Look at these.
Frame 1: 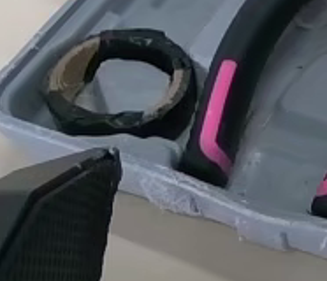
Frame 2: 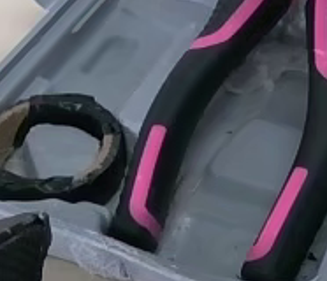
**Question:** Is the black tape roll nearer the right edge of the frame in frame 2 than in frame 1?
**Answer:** no

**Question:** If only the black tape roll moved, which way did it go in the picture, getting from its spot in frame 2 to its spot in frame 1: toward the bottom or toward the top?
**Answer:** toward the top

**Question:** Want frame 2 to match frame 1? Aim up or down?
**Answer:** down

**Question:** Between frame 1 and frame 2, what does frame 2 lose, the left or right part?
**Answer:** left

